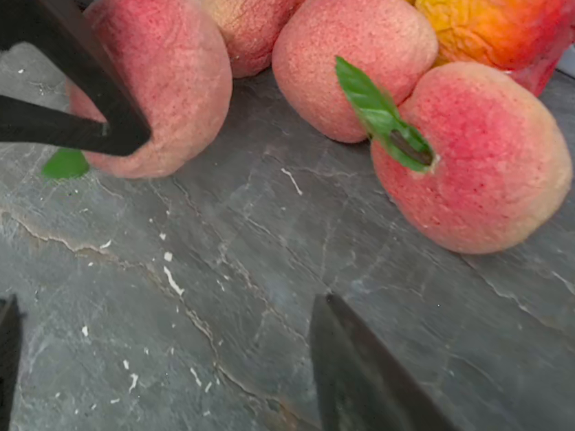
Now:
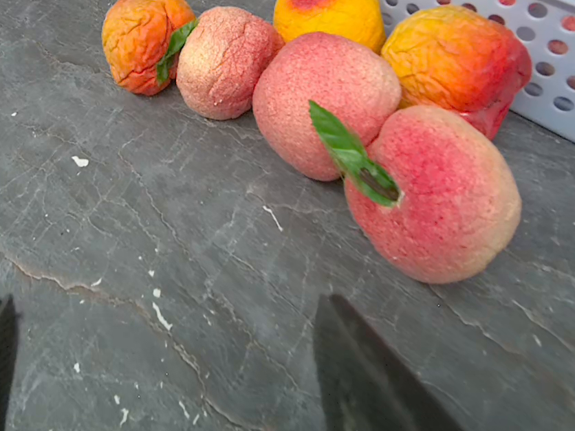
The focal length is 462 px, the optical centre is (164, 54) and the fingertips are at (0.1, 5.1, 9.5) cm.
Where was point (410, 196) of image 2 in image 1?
[447, 160]
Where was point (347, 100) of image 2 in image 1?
[378, 56]
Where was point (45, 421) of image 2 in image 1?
[52, 383]
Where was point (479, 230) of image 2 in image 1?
[524, 199]
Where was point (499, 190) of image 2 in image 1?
[550, 155]
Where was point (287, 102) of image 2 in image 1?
[311, 58]
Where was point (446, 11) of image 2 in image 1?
out of view
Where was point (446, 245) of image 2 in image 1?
[486, 214]
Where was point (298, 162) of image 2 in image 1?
[321, 123]
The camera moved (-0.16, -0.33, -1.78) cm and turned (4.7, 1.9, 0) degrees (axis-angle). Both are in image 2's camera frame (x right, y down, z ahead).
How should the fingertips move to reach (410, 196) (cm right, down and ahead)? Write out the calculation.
Same point in image 1: (447, 160)
Lens distortion: small
Corrected for the turn = (447, 160) rotated by (-4.7, -1.9, 0) degrees = (432, 198)
Parallax in x = 432 - 410 = 22 px
Pixels from centre = 432 - 164 = 268 px
Depth = (focal length × move right - pixels from centre × move ahead) / parallax = (462 × (-0.16) - 268 × (-1.78)) / 22 = (-73.92 - (-477.04)) / 22 = 403.12 / 22 = 18.3 cm
Right of the camera ≈ 9.8 cm
Down from the camera ≈ 5.2 cm
Offset = (right, down, depth) - fingertips = (9.8, 5.2, 18.3) - (0.1, 5.1, 9.5) = (9.7, 0.1, 8.8) cm
Would closing now pinch that exact spot? no
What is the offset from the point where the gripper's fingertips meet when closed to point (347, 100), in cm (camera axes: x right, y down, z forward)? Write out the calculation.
Same point in image 1: (378, 56)
Lens distortion: small
Corrected for the turn = (378, 56) rotated by (-4.7, -1.9, 0) degrees = (360, 94)
Parallax in x = 360 - 347 = 13 px
Pixels from centre = 360 - 164 = 196 px
Depth = (focal length × move right - pixels from centre × move ahead) / parallax = (462 × (-0.16) - 196 × (-1.78)) / 13 = (-73.92 - (-348.88)) / 13 = 274.96 / 13 = 21.2 cm
Right of the camera = (x - centre x) × depth / focal length = (347 - 164) × 21.2 / 462 = 8.4 cm
Down from the camera = (y - centre y) × depth / focal length = (100 - 54) × 21.2 / 462 = 2.1 cm
Offset = (right, down, depth) - fingertips = (8.4, 2.1, 21.2) - (0.1, 5.1, 9.5) = (8.3, -3.0, 11.7) cm
Would closing now pinch that exact spot? no
